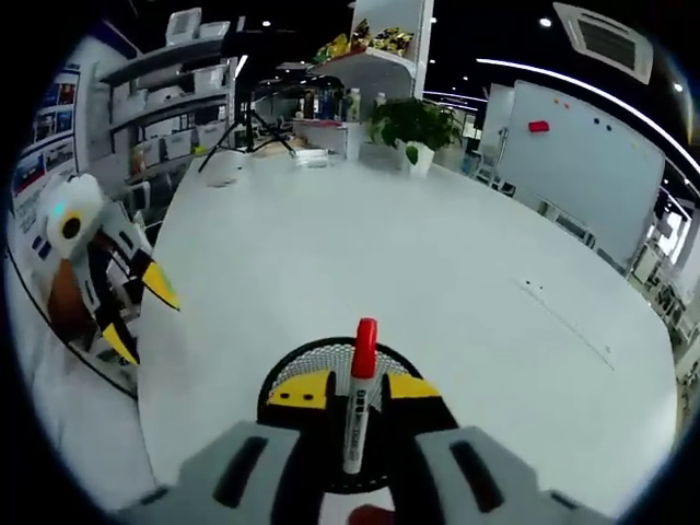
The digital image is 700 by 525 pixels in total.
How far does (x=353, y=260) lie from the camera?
350mm

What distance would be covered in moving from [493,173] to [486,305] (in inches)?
42.47

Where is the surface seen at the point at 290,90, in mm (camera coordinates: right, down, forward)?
(-2093, -5048, 5080)

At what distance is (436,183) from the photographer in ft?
2.514

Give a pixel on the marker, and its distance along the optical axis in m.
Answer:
(357,383), 0.105 m

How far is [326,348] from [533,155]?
4.094 ft

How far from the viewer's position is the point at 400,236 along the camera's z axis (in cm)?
42.2

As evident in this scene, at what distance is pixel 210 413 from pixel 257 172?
779 mm

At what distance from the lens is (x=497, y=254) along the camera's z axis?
41.1 cm

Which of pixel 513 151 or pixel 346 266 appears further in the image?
pixel 513 151

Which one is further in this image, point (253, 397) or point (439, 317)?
point (439, 317)

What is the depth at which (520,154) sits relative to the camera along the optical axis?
0.871m

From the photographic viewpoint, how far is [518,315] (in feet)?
0.913

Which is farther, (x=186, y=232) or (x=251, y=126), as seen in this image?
(x=251, y=126)

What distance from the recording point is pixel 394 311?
0.274 m

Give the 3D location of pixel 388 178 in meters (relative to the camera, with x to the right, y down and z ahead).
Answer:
(0.089, -0.281, 0.729)

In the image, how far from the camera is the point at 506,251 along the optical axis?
0.427m

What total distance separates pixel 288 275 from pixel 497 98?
18.223 ft

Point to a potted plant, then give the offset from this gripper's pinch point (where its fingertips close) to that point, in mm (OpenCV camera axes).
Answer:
(416, 126), offset (169, -513, 530)
